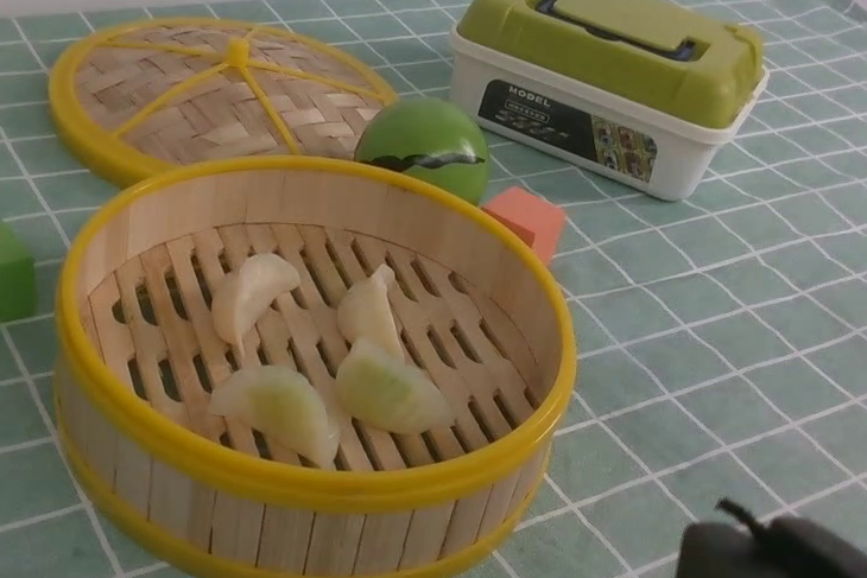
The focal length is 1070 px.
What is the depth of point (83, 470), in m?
0.433
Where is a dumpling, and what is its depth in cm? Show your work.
Location: (271, 398)
Edges: (227, 379), (340, 435)
Size in the image = sqrt((340 - 227)^2 + (435 - 379)^2) = 126 px
Real size ≈ 5.1 cm
Distance = focal length * real size / size in the image = 1070 * 5.1 / 126 = 43.3 cm
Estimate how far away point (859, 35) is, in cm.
108.7
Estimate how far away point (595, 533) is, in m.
0.479
